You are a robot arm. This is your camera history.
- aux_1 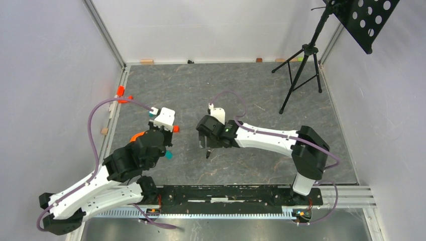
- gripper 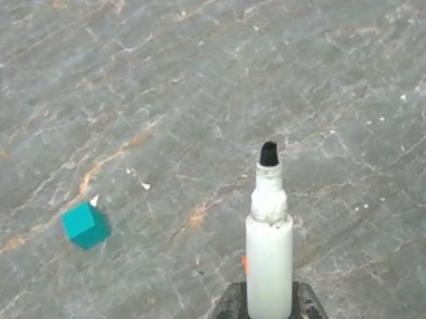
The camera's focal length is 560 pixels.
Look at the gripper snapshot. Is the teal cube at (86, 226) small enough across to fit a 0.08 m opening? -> yes
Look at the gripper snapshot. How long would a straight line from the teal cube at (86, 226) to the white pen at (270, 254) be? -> 0.361 m
